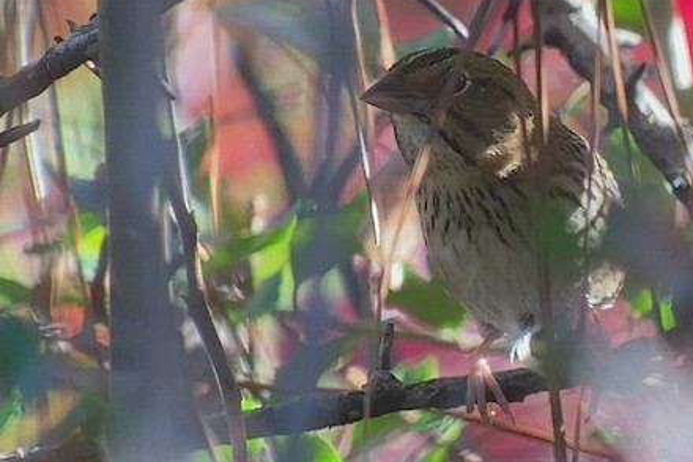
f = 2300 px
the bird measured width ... 0.057 metres.
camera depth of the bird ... 0.705 metres.
